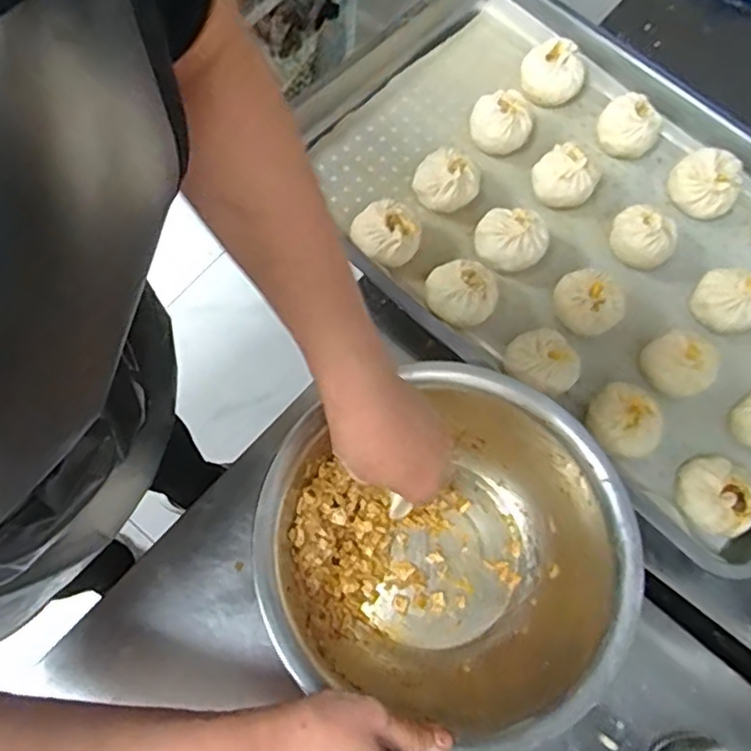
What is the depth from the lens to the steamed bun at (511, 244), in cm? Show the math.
Edge pixels: (473, 239), (549, 239)
Physical size across the line of sight ~ 7.3 cm
Size in the image = 549 - 473 = 76 px
Focal length ~ 660 px
Distance = focal length * physical size / size in the image = 660 * 7.3 / 76 = 63.4 cm
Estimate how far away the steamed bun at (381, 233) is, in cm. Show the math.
Edge pixels: (363, 209), (412, 258)
Physical size across the line of sight ~ 6.7 cm
Size in the image = sqrt((412 - 363)**2 + (258 - 209)**2) = 69 px
Distance = focal length * physical size / size in the image = 660 * 6.7 / 69 = 64.1 cm
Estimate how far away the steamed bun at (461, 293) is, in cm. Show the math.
Edge pixels: (425, 293), (499, 293)
Physical size across the line of sight ~ 6.9 cm
Size in the image = 499 - 425 = 74 px
Distance = focal length * physical size / size in the image = 660 * 6.9 / 74 = 61.5 cm
